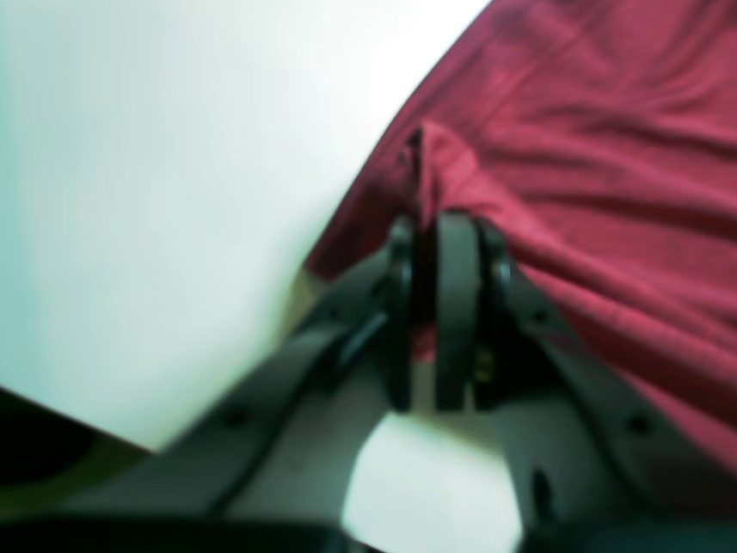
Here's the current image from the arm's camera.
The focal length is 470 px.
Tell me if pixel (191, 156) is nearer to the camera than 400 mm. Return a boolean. True
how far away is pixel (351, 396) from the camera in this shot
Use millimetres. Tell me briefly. Its depth is about 86 mm.
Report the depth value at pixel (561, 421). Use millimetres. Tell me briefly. Pixel (561, 421) sits about 69 mm away.
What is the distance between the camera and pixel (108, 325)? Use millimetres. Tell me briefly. The camera is 161 mm from pixel (108, 325).
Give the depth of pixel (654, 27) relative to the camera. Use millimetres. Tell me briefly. Looks like 179 mm.
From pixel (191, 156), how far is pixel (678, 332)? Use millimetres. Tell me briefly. roughly 191 mm
